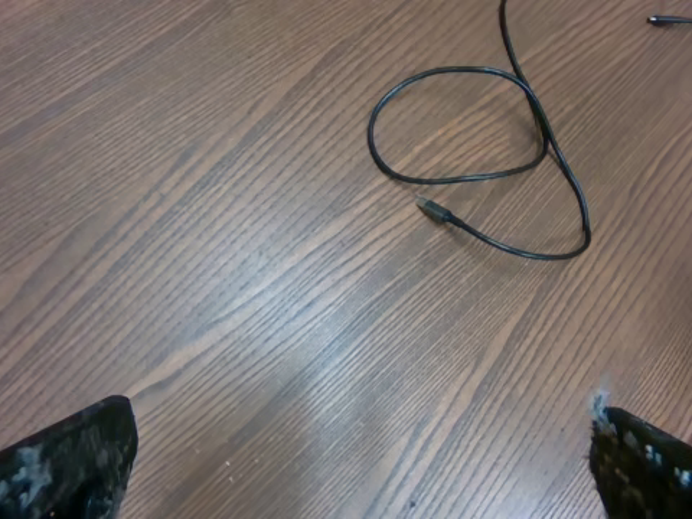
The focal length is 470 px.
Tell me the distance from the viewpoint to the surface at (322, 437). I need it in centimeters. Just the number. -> 34.4
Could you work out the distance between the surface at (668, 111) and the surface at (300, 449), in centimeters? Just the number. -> 48.7
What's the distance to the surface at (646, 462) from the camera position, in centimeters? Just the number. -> 7.6
